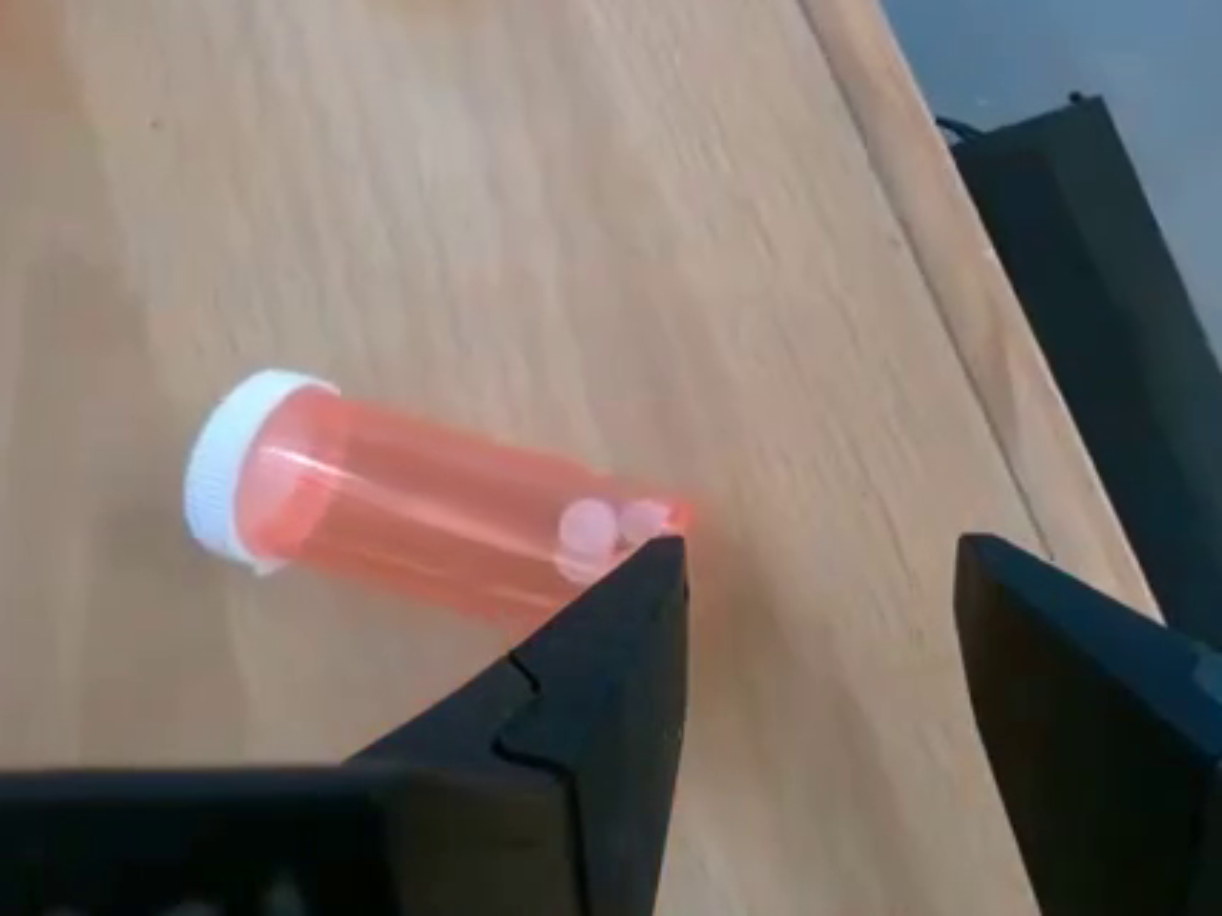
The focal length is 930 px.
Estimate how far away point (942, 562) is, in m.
0.13
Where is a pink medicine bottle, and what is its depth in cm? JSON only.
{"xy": [344, 488], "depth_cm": 13.5}
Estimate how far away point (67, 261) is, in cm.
14.7
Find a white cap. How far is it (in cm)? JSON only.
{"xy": [236, 422], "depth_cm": 13.0}
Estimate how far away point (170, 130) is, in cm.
14.8
